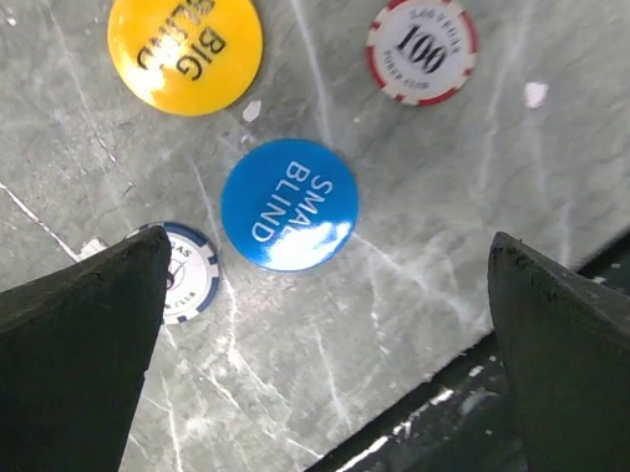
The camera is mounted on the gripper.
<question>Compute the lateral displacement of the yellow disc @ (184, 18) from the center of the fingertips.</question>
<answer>Left 4.9 cm.</answer>
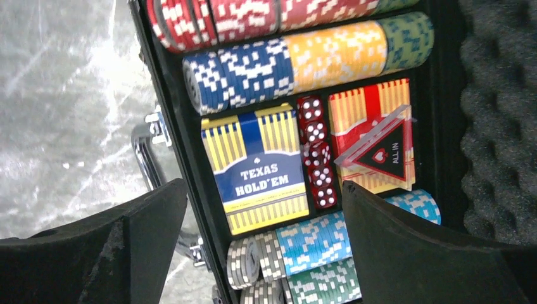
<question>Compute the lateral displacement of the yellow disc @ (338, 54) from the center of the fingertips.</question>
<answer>Right 4.8 cm.</answer>
